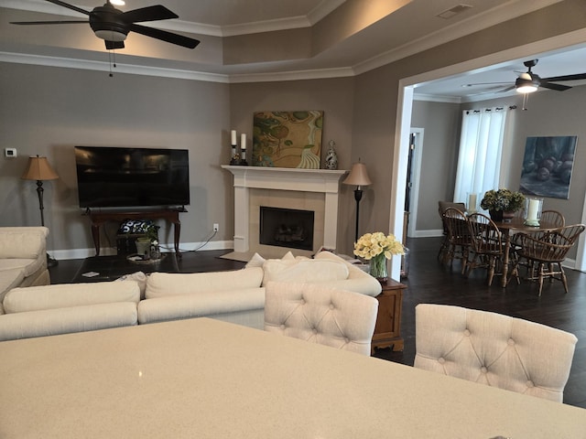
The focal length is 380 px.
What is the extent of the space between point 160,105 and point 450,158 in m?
5.69

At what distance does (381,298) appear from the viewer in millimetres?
2949

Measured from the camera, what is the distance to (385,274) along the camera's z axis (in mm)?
3008

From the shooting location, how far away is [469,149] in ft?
24.7

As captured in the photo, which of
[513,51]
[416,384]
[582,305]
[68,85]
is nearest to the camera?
[416,384]

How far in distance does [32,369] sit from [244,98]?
18.0 feet

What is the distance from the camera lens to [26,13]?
4.46m

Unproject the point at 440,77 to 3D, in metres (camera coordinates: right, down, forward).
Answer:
(1.46, -1.41, 3.75)

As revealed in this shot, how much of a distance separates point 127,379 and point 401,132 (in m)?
4.02

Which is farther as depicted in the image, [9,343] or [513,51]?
[513,51]

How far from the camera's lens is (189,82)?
5922mm

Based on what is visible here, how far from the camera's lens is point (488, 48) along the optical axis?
10.5 ft

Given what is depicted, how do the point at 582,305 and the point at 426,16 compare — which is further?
the point at 582,305

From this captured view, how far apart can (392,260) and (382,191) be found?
894 mm

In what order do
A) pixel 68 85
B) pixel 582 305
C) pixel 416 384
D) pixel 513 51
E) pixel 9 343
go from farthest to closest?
pixel 68 85, pixel 582 305, pixel 513 51, pixel 9 343, pixel 416 384

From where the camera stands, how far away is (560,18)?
261 centimetres

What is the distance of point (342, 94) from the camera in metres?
5.49

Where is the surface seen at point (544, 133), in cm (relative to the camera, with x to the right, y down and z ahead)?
(415, -143, 625)

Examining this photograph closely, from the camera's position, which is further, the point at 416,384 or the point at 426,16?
the point at 426,16

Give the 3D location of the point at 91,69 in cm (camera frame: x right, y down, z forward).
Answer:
(-288, -214, 540)

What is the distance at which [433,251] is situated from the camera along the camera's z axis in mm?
6711

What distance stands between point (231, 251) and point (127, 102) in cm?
279

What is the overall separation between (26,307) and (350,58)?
14.2 ft
